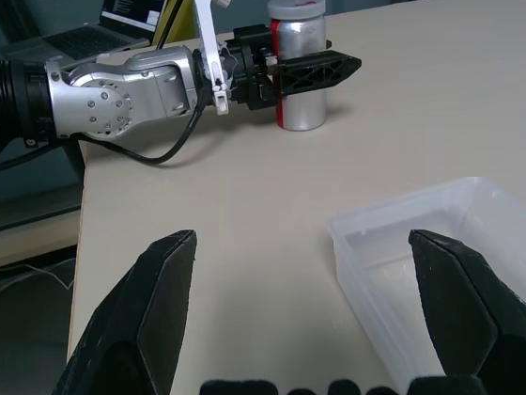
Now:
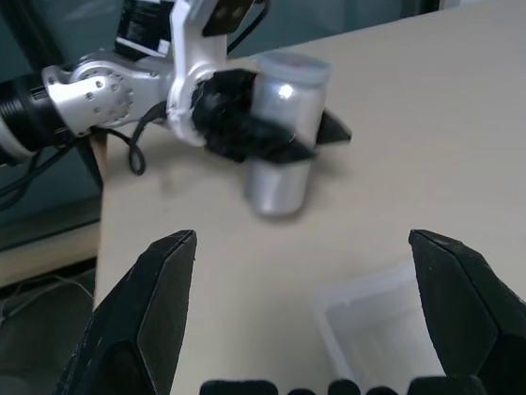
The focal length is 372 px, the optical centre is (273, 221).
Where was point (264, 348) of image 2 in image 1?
[269, 293]
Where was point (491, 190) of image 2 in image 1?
[496, 149]
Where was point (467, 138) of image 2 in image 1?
[467, 106]
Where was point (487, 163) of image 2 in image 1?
[489, 126]
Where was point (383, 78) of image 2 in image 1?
[378, 55]
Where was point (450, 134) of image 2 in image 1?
[450, 101]
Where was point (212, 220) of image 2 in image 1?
[207, 176]
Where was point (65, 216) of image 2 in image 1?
[40, 204]
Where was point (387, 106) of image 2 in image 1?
[384, 79]
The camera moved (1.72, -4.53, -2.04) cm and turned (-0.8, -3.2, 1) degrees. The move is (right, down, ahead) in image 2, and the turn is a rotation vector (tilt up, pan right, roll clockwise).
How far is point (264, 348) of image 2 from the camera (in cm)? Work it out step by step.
Same point in image 1: (269, 293)
Lens distortion: small
With the camera's turn undone = (269, 293) rotated by (0.8, 3.2, -1) degrees = (291, 288)
Disparity in y = 288 − 348 = -60 px
Pixels from centre = 288 − 221 = 67 px
Depth = (focal length × move down − pixels from centre × move ahead) / disparity = (372 × (-4.53) − 67 × (-2.04)) / (-60) = (-1685.16 − (-136.68)) / (-60) = -1548.48 / (-60) = 25.8 cm
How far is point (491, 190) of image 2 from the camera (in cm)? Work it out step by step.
Same point in image 1: (496, 149)
Lens distortion: small
With the camera's turn undone = (496, 149) rotated by (0.8, 3.2, -1) degrees = (525, 137)
Disparity in y = 137 − 190 = -53 px
Pixels from centre = 137 − 221 = -84 px
Depth = (focal length × move down − pixels from centre × move ahead) / disparity = (372 × (-4.53) − (-84) × (-2.04)) / (-53) = (-1685.16 − 171.36) / (-53) = -1856.52 / (-53) = 35.0 cm
